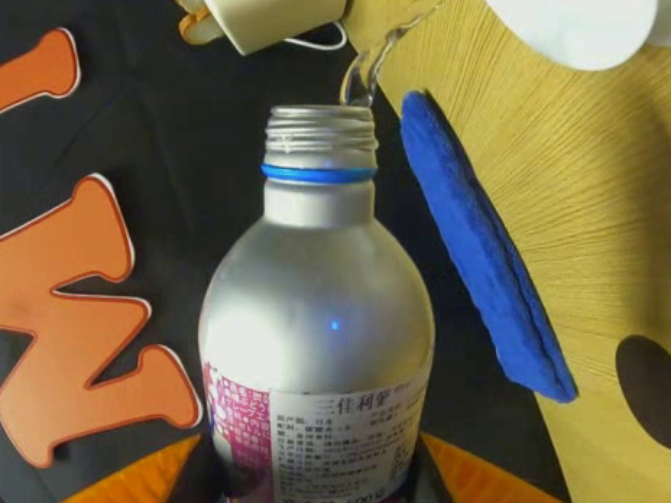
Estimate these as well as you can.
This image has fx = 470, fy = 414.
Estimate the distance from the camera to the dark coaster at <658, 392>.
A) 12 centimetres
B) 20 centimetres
B) 20 centimetres
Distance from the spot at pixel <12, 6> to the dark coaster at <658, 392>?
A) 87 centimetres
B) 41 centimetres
A) 87 centimetres
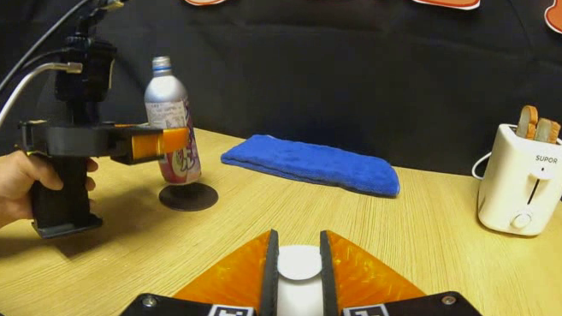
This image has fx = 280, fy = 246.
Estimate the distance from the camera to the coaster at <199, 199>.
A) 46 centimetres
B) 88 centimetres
A) 46 centimetres
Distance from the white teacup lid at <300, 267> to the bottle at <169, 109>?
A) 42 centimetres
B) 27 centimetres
B) 27 centimetres
